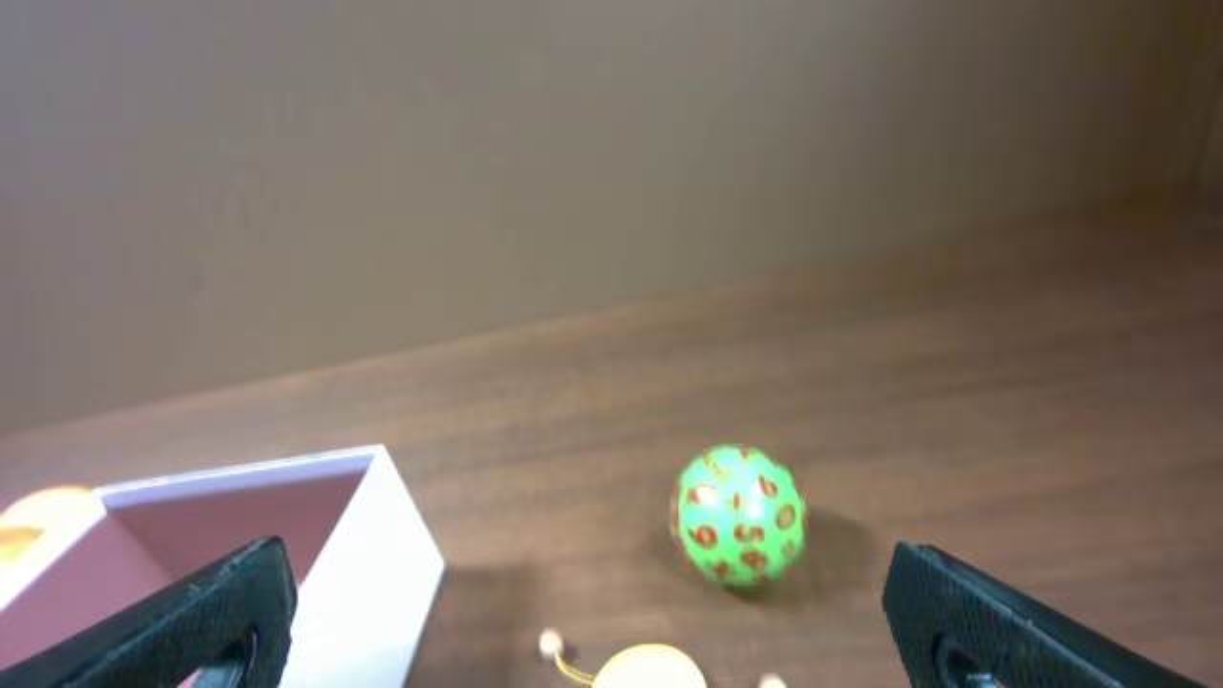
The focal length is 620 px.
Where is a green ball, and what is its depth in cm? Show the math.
Pixel: (736, 499)
Edge pixels: (738, 446), (738, 585)
Span in the image = 585 - 446 = 139 px
Real span ≈ 6.4 cm
Distance from the camera = focal length × real span / span in the image = 620 × 6.4 / 139 = 28.5 cm
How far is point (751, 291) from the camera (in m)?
0.599
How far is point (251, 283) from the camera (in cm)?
63.1
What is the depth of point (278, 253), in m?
0.615
